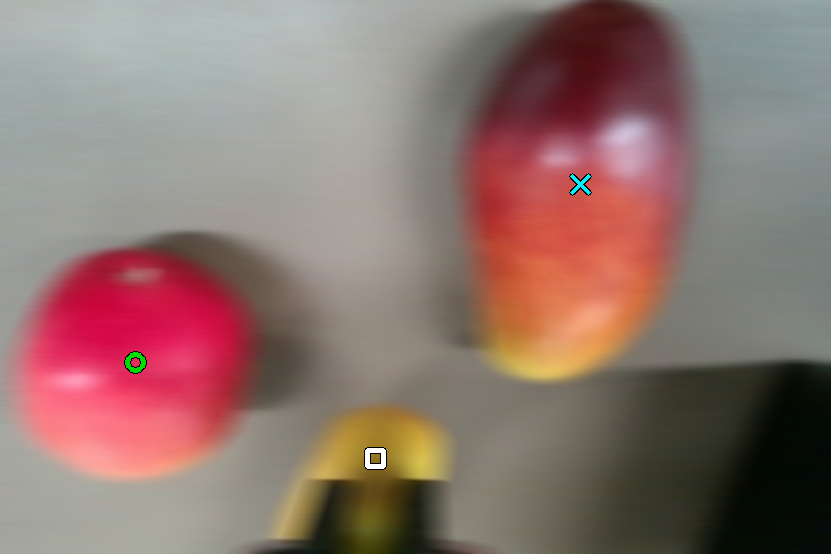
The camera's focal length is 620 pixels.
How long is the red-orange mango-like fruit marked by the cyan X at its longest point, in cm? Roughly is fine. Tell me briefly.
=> close to 11 cm
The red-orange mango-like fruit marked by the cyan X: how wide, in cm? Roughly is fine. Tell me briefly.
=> 6 cm, roughly.
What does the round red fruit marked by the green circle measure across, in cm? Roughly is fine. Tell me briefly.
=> Just about 7 cm.
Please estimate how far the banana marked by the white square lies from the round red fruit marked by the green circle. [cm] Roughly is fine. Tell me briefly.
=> 8 cm or so.
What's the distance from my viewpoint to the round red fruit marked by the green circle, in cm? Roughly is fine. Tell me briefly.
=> Around 19 cm.
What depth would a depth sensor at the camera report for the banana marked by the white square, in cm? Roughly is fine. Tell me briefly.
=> Around 17 cm.
